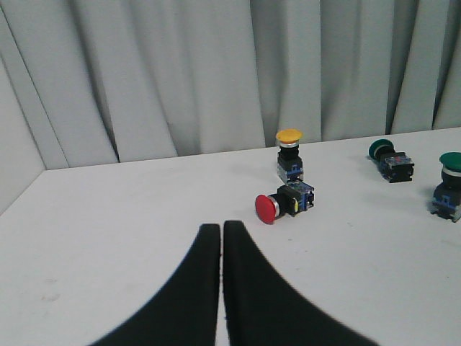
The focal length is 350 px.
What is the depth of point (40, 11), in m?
0.548
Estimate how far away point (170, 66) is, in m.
0.614
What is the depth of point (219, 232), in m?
0.110
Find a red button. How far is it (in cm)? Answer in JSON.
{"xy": [264, 205], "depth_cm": 44.8}
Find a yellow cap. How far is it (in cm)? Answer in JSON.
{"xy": [289, 136], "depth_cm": 52.1}
